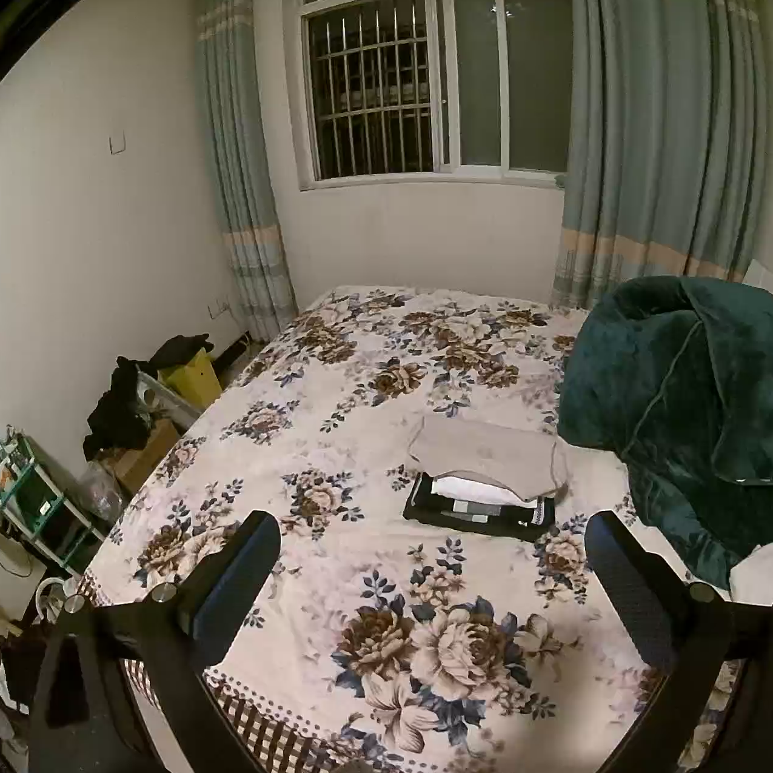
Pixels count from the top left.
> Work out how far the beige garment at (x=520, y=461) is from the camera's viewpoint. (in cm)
73.9 cm
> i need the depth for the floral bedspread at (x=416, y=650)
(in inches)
22.9 in
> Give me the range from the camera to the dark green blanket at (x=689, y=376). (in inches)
31.6 in
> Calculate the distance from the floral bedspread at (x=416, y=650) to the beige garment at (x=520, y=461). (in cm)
42.7 cm
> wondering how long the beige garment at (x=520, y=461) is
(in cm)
32.8 cm
